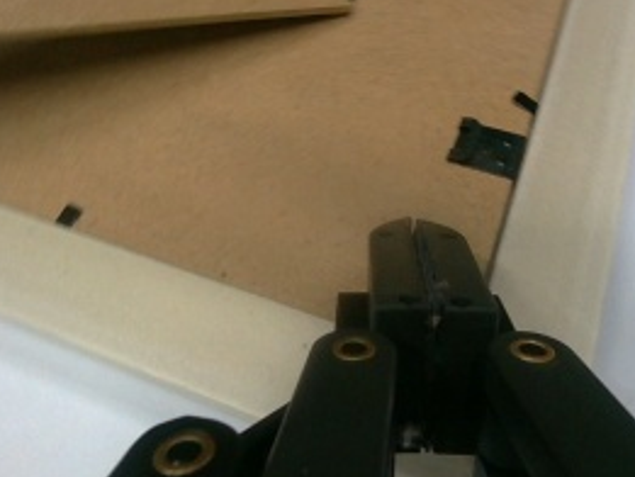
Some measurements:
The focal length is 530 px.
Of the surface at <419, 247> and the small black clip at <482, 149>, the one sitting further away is the small black clip at <482, 149>.
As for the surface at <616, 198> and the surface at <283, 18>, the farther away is the surface at <283, 18>.
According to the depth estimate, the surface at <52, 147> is 15.4cm from the camera.
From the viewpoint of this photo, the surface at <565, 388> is 6.1cm away.
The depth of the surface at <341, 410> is 6.0cm.
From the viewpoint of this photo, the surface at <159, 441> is 6.0cm away.
